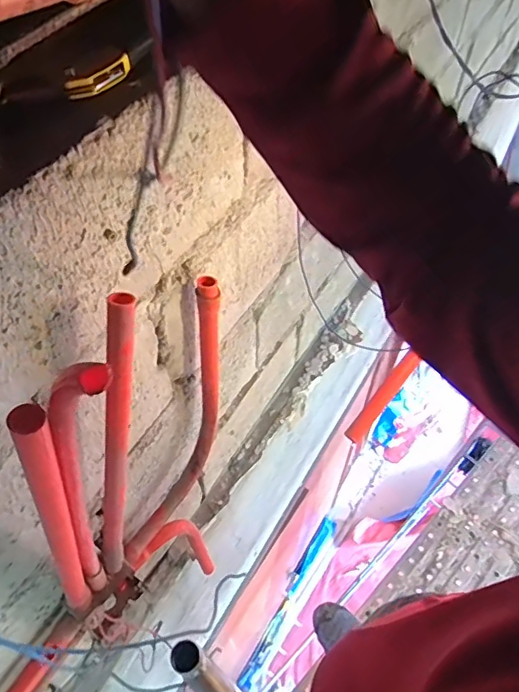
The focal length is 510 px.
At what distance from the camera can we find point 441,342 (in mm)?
332

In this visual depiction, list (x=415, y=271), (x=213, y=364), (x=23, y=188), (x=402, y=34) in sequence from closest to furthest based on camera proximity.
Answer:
1. (x=415, y=271)
2. (x=23, y=188)
3. (x=213, y=364)
4. (x=402, y=34)

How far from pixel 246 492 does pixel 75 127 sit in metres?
1.641

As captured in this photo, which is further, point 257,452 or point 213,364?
point 257,452

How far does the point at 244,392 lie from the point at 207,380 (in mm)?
318

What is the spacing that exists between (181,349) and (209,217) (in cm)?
19.3

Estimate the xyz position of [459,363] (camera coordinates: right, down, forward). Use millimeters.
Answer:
(130, 12, 333)

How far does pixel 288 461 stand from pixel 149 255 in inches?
60.88

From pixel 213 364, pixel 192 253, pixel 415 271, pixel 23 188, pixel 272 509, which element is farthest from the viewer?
pixel 272 509

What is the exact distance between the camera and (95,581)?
699 millimetres

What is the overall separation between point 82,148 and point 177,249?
19.2 cm

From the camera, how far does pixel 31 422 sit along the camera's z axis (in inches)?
13.54

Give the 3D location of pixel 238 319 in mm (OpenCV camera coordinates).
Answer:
(-35, -44, 850)

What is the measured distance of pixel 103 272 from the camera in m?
0.487

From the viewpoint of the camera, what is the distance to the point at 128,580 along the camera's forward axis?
812 mm

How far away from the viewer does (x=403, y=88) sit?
9.59 inches

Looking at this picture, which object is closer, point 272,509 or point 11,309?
point 11,309

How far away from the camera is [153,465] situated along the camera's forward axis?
0.806m

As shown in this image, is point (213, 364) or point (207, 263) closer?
point (207, 263)

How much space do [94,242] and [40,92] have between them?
127 mm

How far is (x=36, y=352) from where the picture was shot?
0.455 metres

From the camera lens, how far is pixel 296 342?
1265mm

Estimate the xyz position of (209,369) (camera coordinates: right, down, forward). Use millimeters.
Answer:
(-72, 34, 739)
